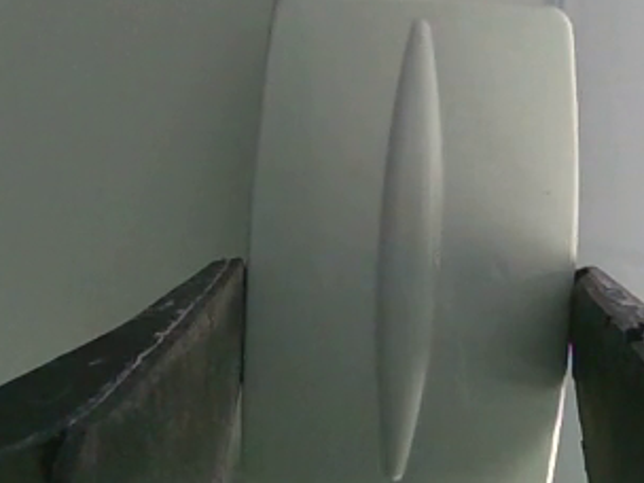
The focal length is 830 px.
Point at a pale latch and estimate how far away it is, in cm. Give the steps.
Location: (412, 246)
Edge pixels: (250, 240), (572, 260)
Size in pixels = sqrt((572 - 250)^2 + (260 - 240)^2) = 323 px
Real size: about 5.5 cm
Depth = focal length * real size / size in pixels = 830 * 5.5 / 323 = 14.1 cm
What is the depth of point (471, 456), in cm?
13.8
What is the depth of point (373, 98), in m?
0.14
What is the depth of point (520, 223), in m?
0.14
